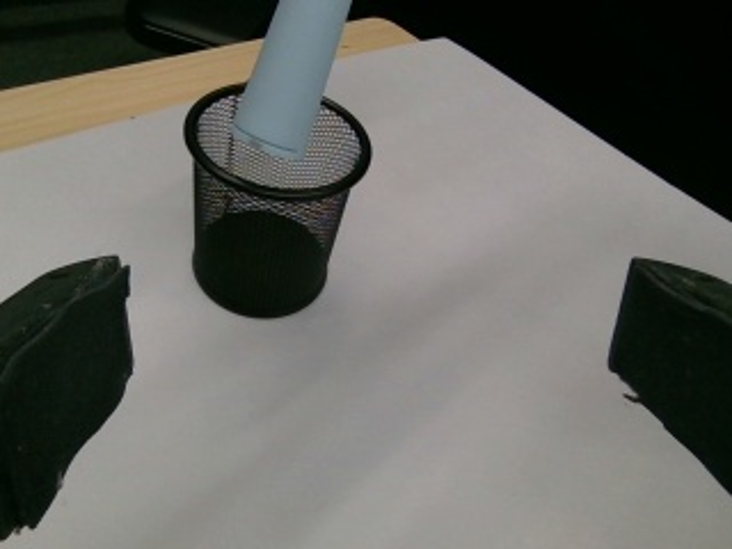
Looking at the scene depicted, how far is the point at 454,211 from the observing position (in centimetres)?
39.2

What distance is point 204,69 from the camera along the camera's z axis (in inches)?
18.36

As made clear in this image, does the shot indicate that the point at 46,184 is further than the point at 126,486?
Yes

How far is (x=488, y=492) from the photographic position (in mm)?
257

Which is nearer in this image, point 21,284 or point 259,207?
point 259,207

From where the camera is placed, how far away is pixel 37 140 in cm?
35.5

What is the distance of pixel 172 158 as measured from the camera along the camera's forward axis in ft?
1.150

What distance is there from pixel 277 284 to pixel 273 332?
0.102 feet

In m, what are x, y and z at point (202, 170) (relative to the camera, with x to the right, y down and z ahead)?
(-0.076, -0.048, 0.226)

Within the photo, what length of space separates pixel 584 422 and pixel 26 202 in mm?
365

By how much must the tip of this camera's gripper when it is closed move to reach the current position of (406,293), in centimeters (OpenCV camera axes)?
(2.2, 1.1, 21.5)

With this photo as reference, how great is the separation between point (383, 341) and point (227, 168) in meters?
0.140

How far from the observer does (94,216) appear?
30.3 cm

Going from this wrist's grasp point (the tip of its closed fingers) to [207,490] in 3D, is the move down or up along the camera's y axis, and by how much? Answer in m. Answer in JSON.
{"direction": "down", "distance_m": 0.097}

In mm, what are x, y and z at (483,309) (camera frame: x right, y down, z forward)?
(78, 24, 336)

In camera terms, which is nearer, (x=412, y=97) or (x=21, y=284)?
(x=21, y=284)

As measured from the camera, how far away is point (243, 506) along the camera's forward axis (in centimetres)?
22.2

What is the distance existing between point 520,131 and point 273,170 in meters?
0.301

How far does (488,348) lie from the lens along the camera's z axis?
12.43 inches

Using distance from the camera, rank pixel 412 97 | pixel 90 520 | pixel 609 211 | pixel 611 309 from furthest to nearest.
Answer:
pixel 412 97
pixel 609 211
pixel 611 309
pixel 90 520

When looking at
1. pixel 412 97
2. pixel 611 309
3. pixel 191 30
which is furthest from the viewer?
pixel 191 30

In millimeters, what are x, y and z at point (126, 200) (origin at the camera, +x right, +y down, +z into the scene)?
(-157, -49, 317)

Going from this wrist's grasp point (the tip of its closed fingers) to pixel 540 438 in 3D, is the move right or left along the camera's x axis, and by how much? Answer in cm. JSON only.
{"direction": "right", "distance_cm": 9.5}

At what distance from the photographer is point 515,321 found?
336 millimetres

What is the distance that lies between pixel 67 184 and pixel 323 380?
212 millimetres

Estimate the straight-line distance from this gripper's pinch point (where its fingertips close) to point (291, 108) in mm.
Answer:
103

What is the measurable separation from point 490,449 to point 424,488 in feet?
0.152
